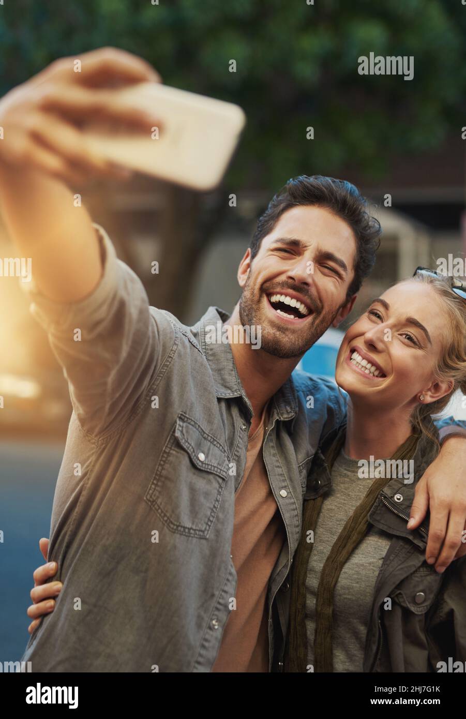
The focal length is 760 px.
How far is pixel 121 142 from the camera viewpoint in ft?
3.78

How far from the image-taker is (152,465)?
1813mm

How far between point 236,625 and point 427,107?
280 inches

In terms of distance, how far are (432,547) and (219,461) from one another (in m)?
0.64

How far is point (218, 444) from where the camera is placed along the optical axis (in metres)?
1.99

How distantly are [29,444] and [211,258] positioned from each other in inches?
349

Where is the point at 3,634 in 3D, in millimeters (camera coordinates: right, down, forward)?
(-746, 892, 2453)

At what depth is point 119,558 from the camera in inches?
70.0

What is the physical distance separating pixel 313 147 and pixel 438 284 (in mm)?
6041

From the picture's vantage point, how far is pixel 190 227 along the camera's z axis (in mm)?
9320

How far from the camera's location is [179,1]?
7109 millimetres

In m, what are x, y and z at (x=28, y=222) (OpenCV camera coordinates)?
(-0.36, -0.24, 1.33)

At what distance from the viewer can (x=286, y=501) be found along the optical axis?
2.17 meters

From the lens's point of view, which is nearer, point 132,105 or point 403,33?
point 132,105

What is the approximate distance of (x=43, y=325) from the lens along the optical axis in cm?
150

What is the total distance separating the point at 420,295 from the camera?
240 centimetres

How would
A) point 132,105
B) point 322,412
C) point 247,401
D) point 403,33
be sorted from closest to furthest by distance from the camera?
point 132,105 < point 247,401 < point 322,412 < point 403,33

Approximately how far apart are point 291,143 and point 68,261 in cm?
732

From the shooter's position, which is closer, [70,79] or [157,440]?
[70,79]

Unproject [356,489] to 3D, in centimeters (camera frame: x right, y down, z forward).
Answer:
(37, 39, 229)

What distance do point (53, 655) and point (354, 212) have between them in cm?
158

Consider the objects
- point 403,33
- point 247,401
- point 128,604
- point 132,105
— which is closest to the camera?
point 132,105

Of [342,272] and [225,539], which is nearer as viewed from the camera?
[225,539]
